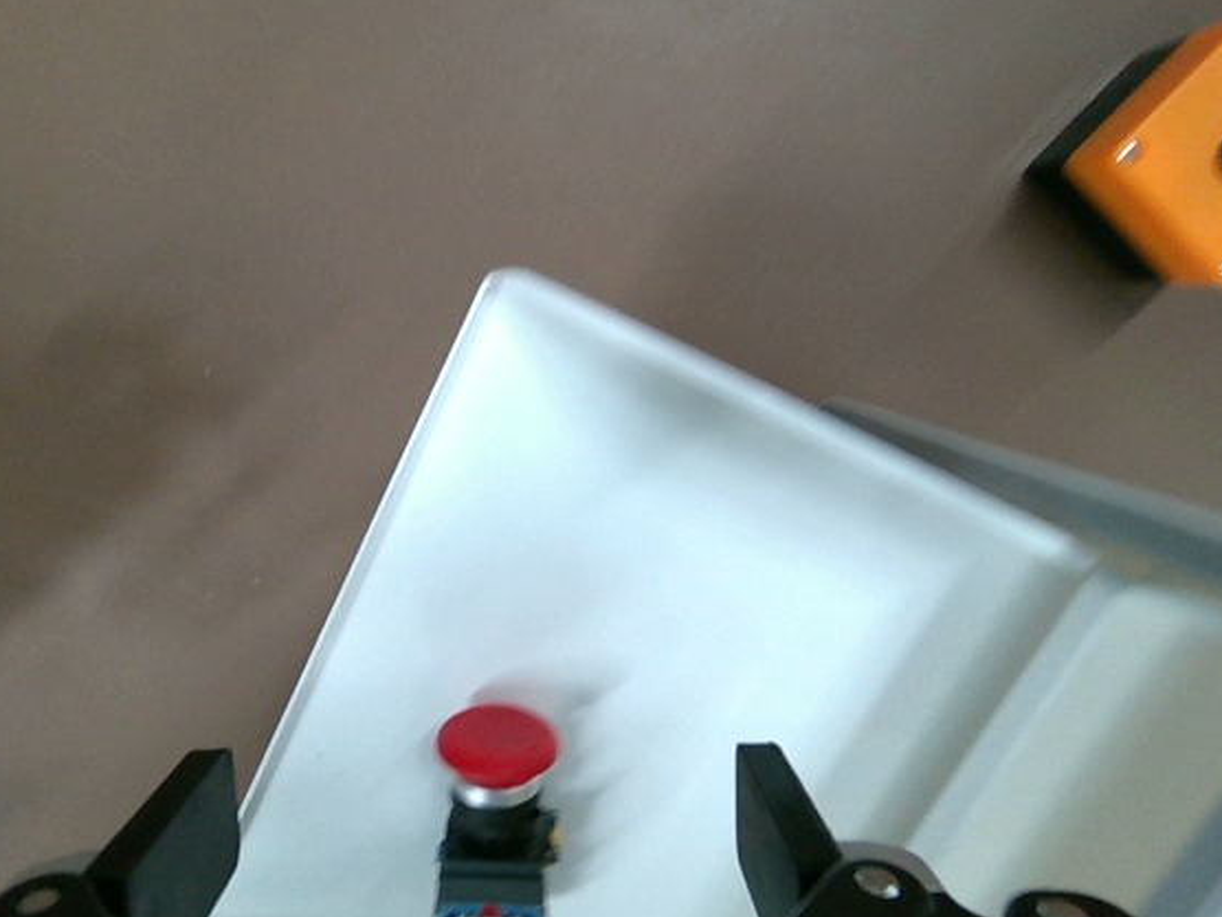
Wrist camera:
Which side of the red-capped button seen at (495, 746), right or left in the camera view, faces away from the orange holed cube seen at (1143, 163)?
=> Left
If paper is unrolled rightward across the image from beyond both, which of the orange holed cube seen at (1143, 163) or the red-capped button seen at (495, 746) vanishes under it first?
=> The red-capped button
